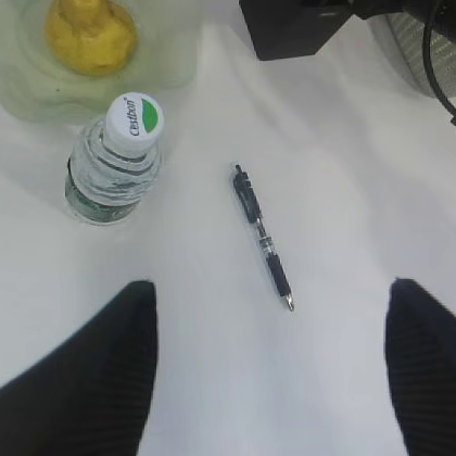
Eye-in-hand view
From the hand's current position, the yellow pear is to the left.
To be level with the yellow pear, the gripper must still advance 348 mm.
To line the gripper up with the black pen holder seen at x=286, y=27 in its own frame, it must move 23 mm up.
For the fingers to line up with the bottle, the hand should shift 97 mm left.
